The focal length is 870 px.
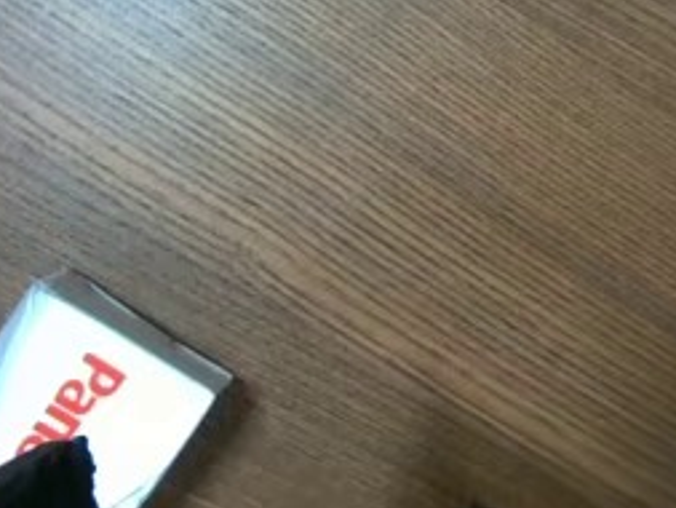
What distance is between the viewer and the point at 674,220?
22.9cm

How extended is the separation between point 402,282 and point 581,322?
50 mm

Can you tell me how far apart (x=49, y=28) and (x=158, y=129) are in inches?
1.48

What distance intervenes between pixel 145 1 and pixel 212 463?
4.82 inches

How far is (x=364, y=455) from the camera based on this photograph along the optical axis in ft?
0.795

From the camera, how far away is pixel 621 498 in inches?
9.36

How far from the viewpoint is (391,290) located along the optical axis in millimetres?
237

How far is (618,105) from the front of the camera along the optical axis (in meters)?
0.227

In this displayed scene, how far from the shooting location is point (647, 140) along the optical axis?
0.227 m

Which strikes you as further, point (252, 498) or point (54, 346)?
point (252, 498)

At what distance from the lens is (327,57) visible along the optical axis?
23.3cm

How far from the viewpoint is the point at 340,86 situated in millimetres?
233

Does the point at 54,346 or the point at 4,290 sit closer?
the point at 54,346

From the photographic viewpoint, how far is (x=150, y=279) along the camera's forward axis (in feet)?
0.795

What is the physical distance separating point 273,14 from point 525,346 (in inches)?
4.39

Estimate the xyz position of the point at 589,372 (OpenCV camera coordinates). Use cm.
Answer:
(6.9, 3.3, 23.5)

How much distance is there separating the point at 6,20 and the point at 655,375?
0.196 m

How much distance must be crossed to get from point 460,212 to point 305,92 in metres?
0.052

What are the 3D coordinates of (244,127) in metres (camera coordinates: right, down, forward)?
(-0.023, -0.034, 0.236)

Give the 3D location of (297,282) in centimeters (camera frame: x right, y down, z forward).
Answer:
(-0.9, 0.7, 23.9)
